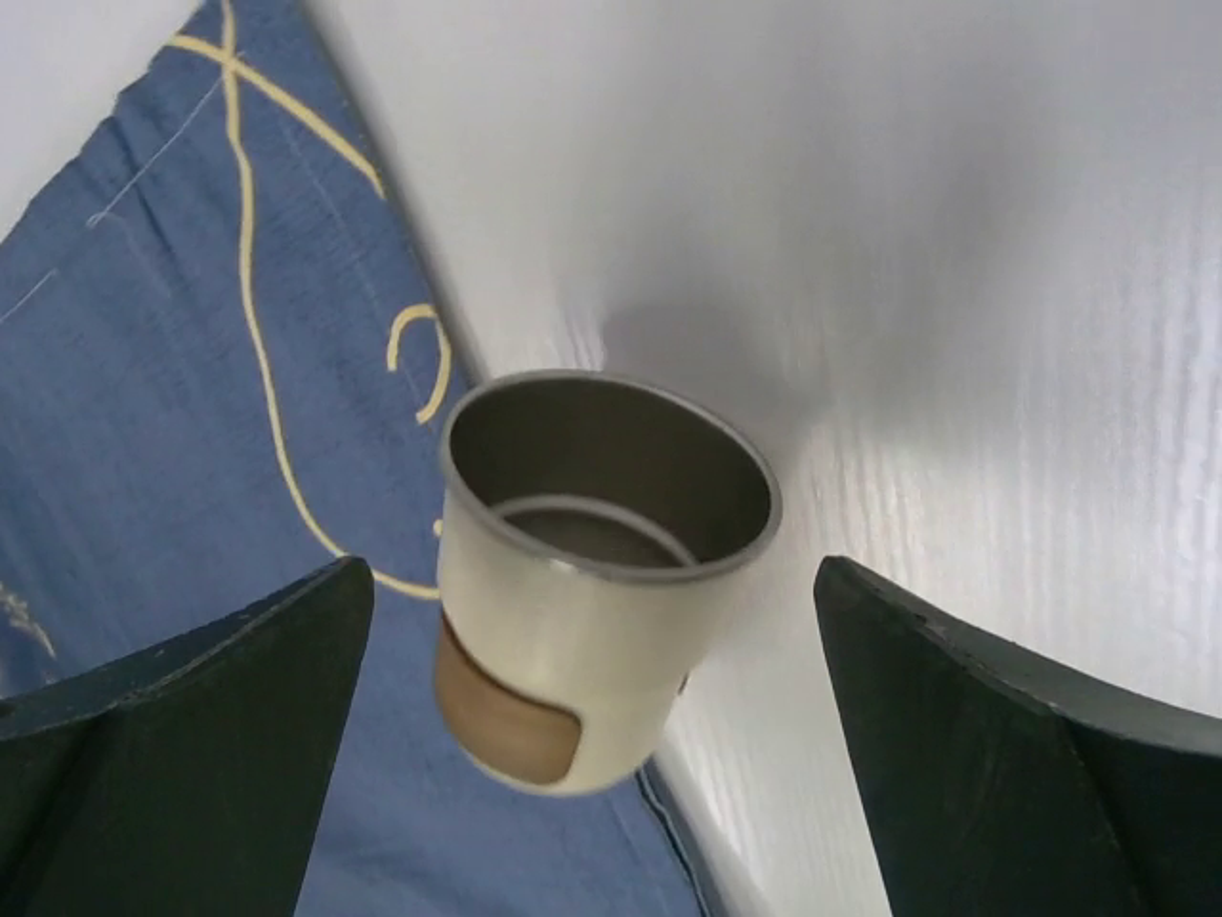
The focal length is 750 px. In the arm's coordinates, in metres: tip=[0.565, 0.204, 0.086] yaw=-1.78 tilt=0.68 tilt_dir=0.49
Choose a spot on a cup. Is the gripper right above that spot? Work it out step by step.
Cup: pixel (608, 505)
Where the gripper would land: (592, 566)
Gap right in the image ≈ -0.010 m (measured in the arm's xy plane; from this camera angle, the point appears right of the landing spot)
Gap up in the image ≈ 0.002 m
Image right, in the arm's axes = (cos(yaw), sin(yaw)) = (cos(-1.78), sin(-1.78)) = (-0.208, -0.978)
Image up, in the arm's axes = (-sin(yaw), cos(yaw)) = (0.978, -0.208)
Move = gap right × image right + gap up × image up = -0.010 × (-0.208, -0.978) + 0.002 × (0.978, -0.208) = (0.004, 0.009) m
New position = tip + move = (0.565, 0.204) + (0.004, 0.009) = (0.569, 0.213) m
Length of the move = √(0.004² + 0.009²) = 0.010 m
Lined up (within 0.02 m)? 0.010 < 0.02, so yes
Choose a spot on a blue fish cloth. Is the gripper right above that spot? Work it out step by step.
Blue fish cloth: pixel (231, 381)
Where the gripper would land: (592, 566)
Gap right in the image ≈ -0.178 m
Gap up in the image ≈ 0.002 m
Image right, in the arm's axes = (cos(yaw), sin(yaw)) = (cos(-1.78), sin(-1.78)) = (-0.208, -0.978)
Image up, in the arm's axes = (-sin(yaw), cos(yaw)) = (0.978, -0.208)
Move = gap right × image right + gap up × image up = -0.178 × (-0.208, -0.978) + 0.002 × (0.978, -0.208) = (0.039, 0.174) m
New position = tip + move = (0.565, 0.204) + (0.039, 0.174) = (0.604, 0.378) m
Length of the move = √(0.039² + 0.174²) = 0.178 m
Lined up (within 0.02 m)? 0.178 ≥ 0.02, so no
